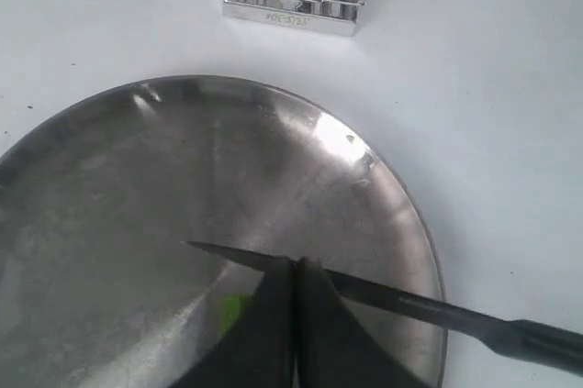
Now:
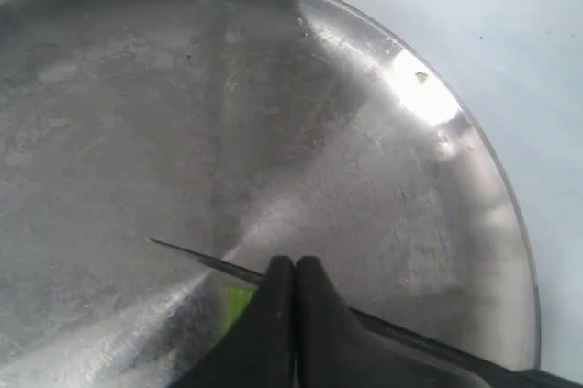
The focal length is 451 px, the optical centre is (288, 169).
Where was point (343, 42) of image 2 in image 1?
[292, 119]
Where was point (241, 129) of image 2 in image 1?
[225, 186]
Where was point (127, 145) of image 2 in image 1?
[145, 206]
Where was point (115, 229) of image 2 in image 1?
[142, 266]
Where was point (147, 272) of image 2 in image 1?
[167, 294]
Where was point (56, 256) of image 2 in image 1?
[104, 288]
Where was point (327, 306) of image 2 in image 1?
on the gripper
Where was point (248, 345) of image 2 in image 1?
on the gripper
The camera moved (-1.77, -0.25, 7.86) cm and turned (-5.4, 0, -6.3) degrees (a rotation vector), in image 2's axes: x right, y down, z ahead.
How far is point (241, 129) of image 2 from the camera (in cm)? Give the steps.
Same point in image 1: (225, 186)
Lens distortion: small
Corrected for the turn = (225, 186) rotated by (5.4, 0, 6.3) degrees = (226, 137)
Shift in x = 226 − 241 = -15 px
Pixels from centre = 226 − 288 = -62 px
Depth = (focal length × move right − pixels from centre × move ahead) ÷ shift = (451 × (-1.77) − (-62) × 7.86) ÷ (-15) = (-798.27 − (-487.32)) ÷ (-15) = -310.95 ÷ (-15) = 20.7 cm
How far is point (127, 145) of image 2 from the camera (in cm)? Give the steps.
Same point in image 1: (145, 206)
Lens distortion: small
Corrected for the turn = (145, 206) rotated by (5.4, 0, 6.3) degrees = (144, 148)
Shift in x = 144 − 127 = 17 px
Pixels from centre = 144 − 288 = -144 px
Depth = (focal length × move right − pixels from centre × move ahead) ÷ shift = (451 × (-1.77) − (-144) × 7.86) ÷ 17 = (-798.27 − (-1131.84)) ÷ 17 = 333.57 ÷ 17 = 19.6 cm
